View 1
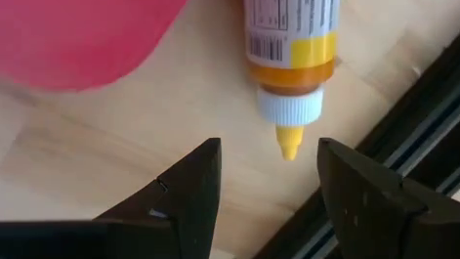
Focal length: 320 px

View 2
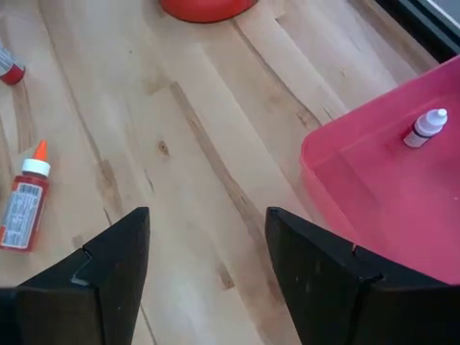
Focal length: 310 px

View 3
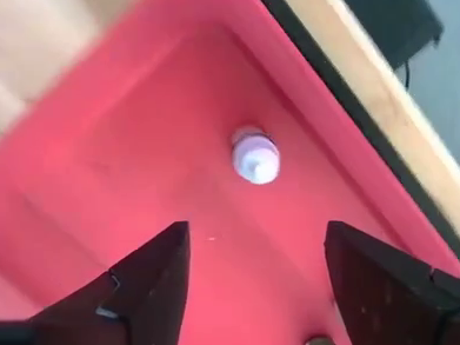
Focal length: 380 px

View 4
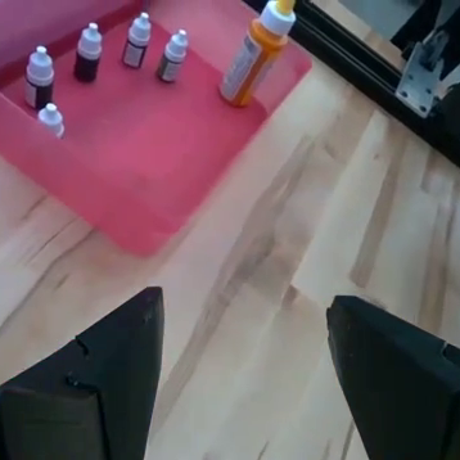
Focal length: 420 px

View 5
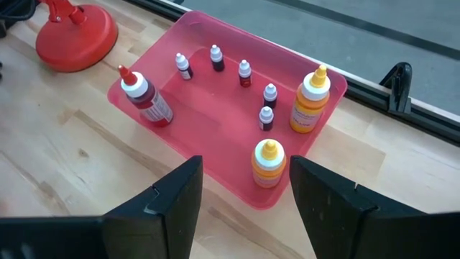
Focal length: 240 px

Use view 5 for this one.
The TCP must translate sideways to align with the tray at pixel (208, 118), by 1.6 in left.
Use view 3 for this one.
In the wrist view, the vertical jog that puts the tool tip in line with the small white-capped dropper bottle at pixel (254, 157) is 0.5 in up.
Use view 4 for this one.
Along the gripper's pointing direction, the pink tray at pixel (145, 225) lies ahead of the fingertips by 5.7 in.
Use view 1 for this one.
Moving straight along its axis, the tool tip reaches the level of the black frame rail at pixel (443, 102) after 2.3 in.
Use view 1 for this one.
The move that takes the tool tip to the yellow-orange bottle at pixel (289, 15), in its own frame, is 0.2 in right, 1.7 in up and 0.9 in forward.
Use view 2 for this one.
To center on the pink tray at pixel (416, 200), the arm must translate right.
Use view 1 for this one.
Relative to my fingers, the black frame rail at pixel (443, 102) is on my right.
